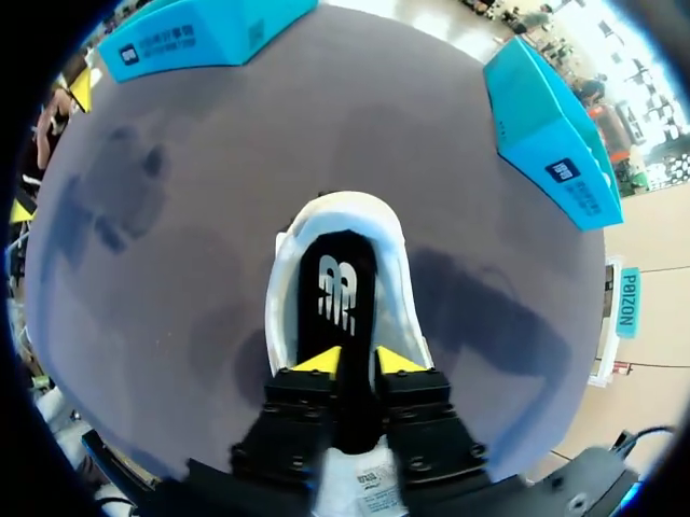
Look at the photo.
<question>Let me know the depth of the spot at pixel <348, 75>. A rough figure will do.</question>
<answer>23 centimeters</answer>
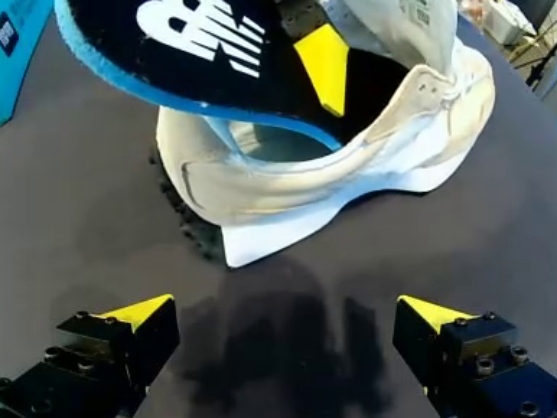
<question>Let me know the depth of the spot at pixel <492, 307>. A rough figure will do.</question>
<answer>18 centimeters</answer>
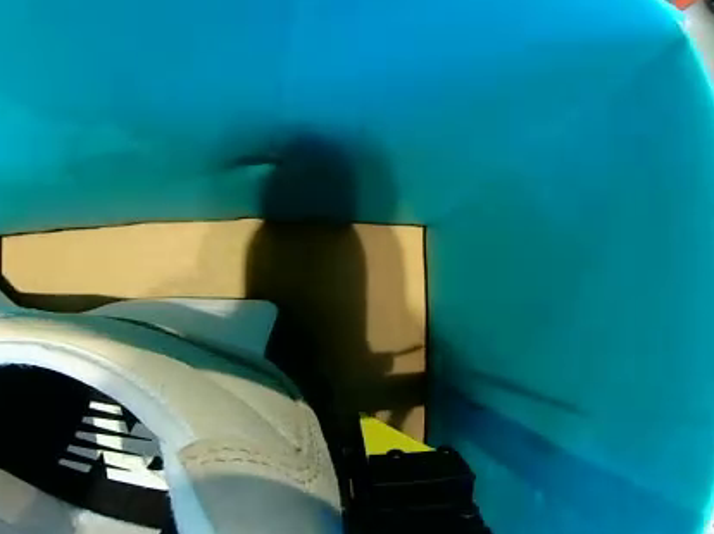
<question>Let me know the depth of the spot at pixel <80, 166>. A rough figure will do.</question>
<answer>8 centimeters</answer>
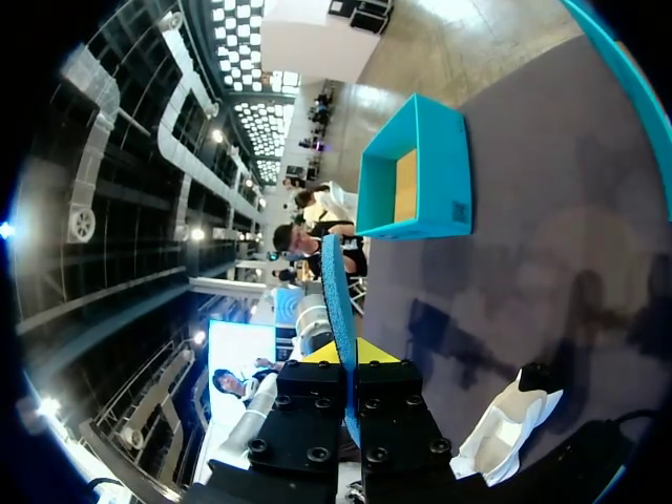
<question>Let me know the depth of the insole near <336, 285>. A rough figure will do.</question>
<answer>9 centimeters</answer>
